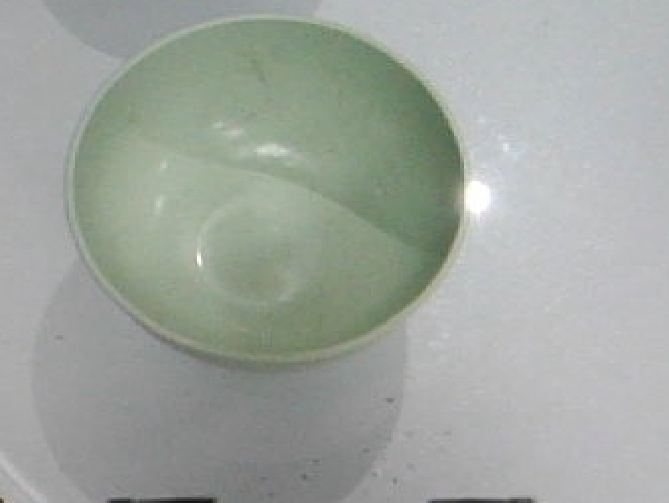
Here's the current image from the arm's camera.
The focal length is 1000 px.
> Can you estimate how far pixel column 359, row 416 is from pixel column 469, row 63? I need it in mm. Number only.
166
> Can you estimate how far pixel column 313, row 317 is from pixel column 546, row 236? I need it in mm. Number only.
105
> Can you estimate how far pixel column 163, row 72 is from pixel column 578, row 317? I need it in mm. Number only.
179
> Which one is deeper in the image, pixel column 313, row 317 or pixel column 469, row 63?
pixel column 469, row 63
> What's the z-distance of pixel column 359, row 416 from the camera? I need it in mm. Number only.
358
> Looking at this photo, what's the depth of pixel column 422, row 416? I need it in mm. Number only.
359
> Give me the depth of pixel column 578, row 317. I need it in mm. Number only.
382
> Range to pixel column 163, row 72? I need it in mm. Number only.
352
